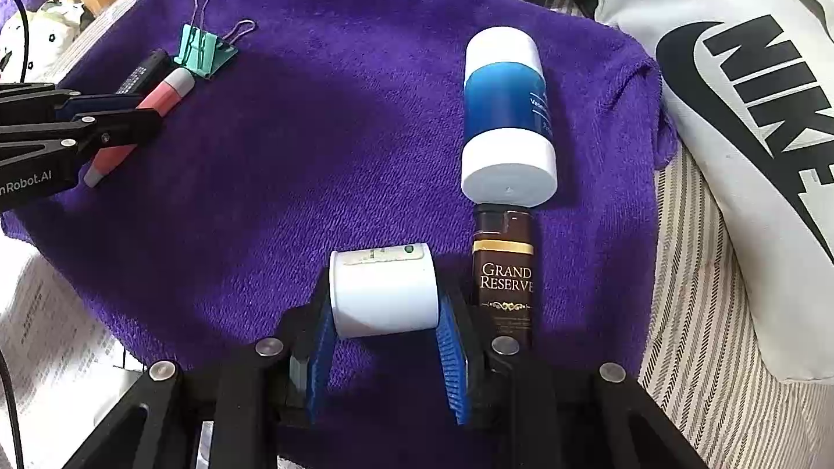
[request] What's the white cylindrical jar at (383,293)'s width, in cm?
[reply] Just about 3.2 cm.
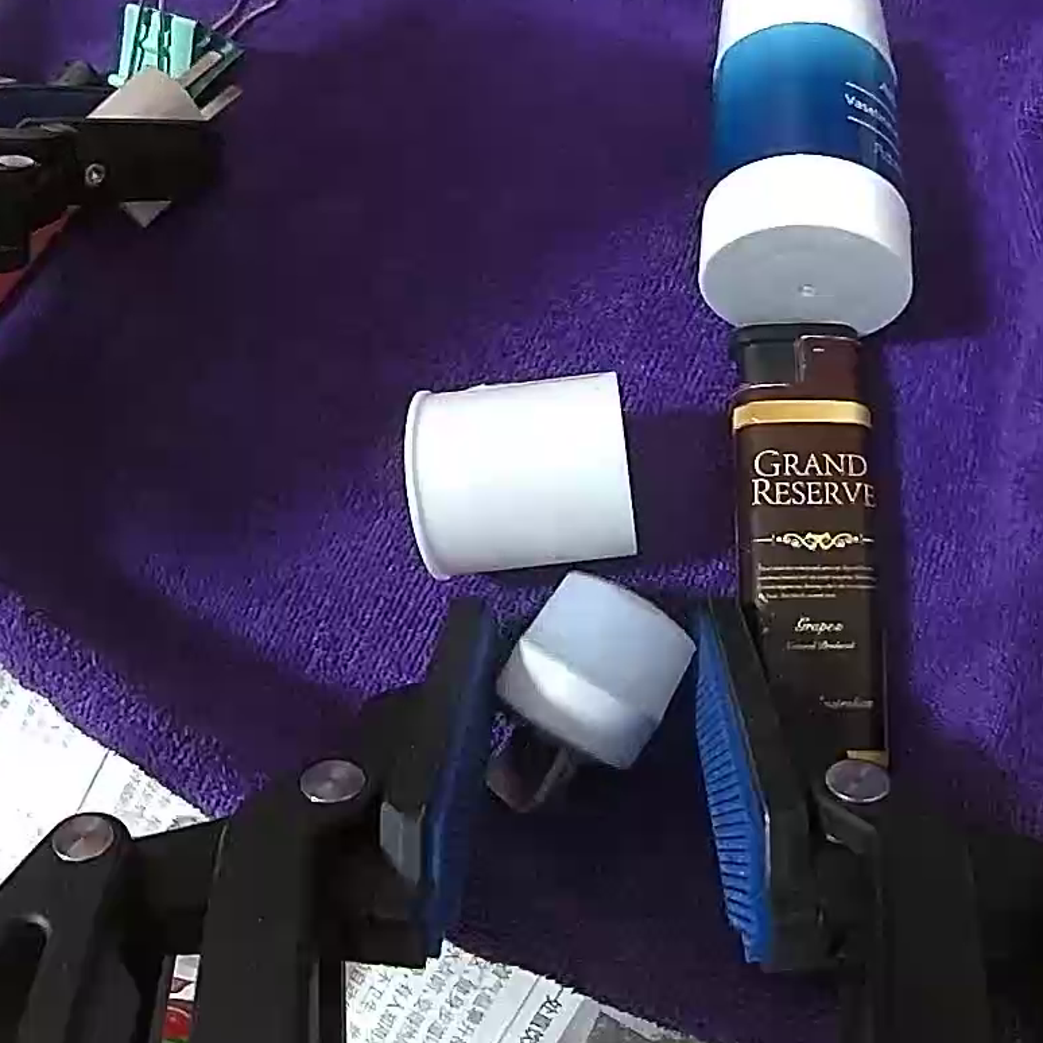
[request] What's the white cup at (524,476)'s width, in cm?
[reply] Just about 3.2 cm.
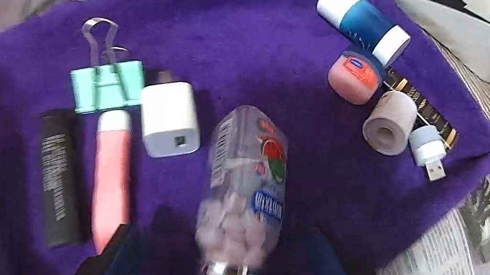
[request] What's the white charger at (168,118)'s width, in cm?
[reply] Just about 2.7 cm.
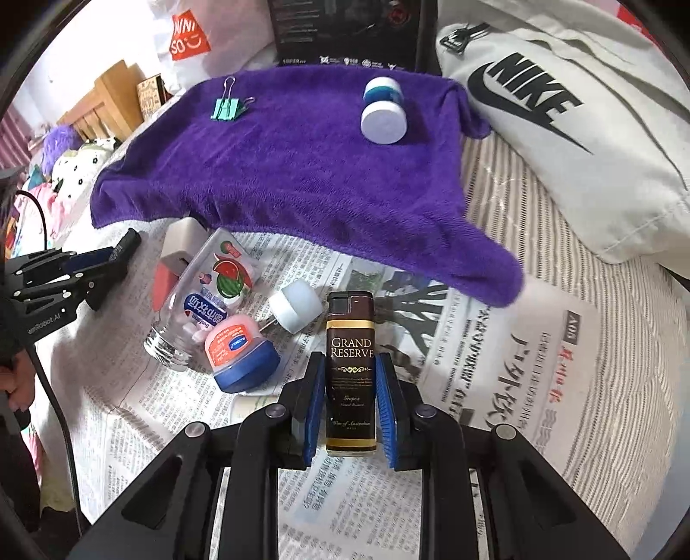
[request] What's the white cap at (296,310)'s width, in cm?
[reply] Just about 2.4 cm.
